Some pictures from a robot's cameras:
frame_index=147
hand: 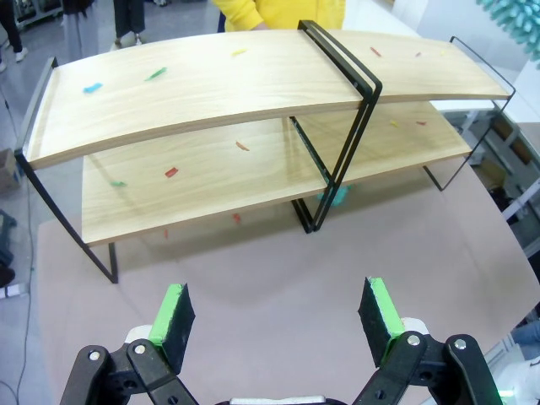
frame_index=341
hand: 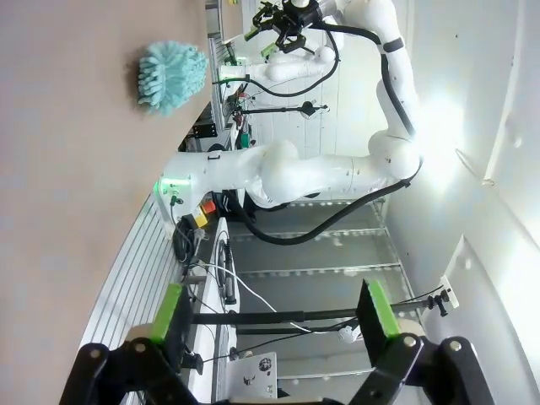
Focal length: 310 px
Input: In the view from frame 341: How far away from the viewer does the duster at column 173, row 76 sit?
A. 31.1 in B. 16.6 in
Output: B
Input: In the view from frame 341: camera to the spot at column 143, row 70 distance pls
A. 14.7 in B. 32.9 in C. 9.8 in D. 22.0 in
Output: A
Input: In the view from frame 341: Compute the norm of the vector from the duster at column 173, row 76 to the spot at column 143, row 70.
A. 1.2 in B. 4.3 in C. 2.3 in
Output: C
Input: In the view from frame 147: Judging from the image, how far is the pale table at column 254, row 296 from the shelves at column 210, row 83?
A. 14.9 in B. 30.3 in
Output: A
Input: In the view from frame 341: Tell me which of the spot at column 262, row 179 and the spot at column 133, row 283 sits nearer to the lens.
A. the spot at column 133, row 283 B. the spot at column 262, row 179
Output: A
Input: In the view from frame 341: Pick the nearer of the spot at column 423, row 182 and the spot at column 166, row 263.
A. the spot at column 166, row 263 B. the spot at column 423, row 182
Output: A
